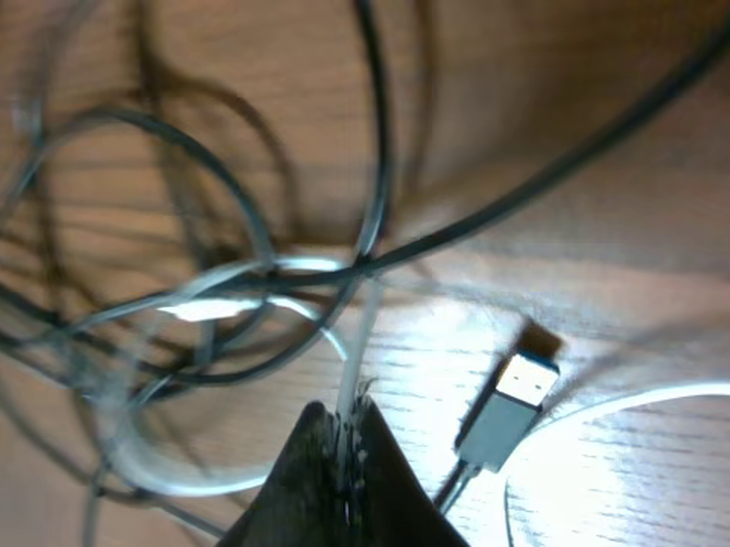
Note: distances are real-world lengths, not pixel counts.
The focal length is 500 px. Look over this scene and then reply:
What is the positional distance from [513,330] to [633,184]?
0.156 feet

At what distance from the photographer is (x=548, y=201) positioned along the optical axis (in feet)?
0.418

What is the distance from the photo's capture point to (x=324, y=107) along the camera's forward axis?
0.141 metres

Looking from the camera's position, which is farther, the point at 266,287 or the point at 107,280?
the point at 107,280

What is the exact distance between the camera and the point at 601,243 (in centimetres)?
12.6

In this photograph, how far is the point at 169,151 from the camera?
0.545ft

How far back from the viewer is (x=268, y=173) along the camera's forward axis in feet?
0.507

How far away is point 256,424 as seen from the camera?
189mm

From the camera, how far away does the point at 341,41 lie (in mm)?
134

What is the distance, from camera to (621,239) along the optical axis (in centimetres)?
12.4

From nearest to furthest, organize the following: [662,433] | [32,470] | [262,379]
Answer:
[662,433], [262,379], [32,470]

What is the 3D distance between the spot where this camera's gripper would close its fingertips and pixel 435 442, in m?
0.076

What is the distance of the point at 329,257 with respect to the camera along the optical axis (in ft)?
0.510

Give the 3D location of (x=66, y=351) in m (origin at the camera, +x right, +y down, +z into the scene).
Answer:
(-0.142, 0.037, 0.224)

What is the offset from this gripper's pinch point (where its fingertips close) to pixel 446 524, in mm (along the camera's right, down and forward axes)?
(16, -6, -38)

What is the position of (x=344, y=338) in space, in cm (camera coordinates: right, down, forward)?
(-0.7, 2.1, 16.2)

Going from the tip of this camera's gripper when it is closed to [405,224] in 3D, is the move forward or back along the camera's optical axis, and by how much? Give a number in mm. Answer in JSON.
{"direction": "forward", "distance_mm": 48}

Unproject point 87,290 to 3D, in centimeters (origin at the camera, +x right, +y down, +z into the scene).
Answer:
(-12.0, 0.8, 20.5)

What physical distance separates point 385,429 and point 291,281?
8.8 cm

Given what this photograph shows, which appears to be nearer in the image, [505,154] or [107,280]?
[505,154]

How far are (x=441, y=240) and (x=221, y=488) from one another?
0.149 metres

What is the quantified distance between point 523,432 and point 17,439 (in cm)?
27.7

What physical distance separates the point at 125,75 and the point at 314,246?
3.55 inches

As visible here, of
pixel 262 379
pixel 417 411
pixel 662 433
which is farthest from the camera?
pixel 262 379

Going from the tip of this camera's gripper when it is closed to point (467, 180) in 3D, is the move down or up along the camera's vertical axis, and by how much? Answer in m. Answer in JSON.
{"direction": "up", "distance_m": 0.059}

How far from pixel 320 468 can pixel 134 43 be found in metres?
0.154

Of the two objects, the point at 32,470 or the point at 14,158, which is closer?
the point at 14,158
